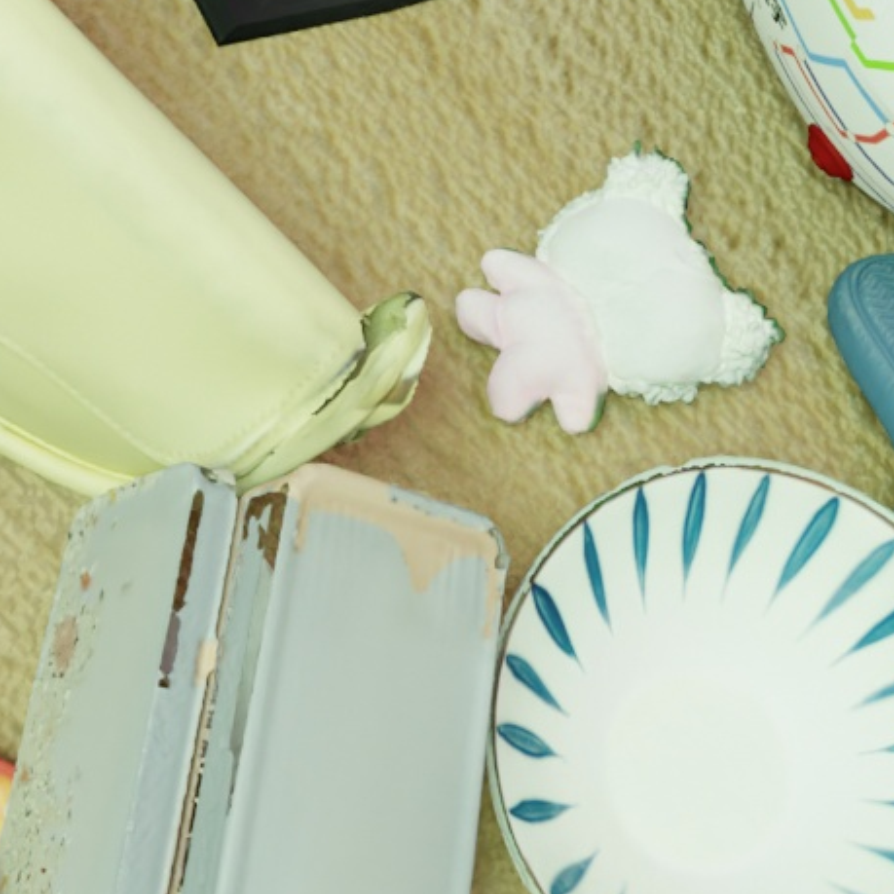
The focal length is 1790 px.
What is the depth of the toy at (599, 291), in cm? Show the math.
Edge pixels: (486, 395), (711, 260)
True size ~ 9.3 cm
Size in the image = sqrt((711 - 486)**2 + (395 - 260)**2) = 262 px
Depth = focal length * true size / size in the image = 1790 * 9.3 / 262 = 63.5 cm
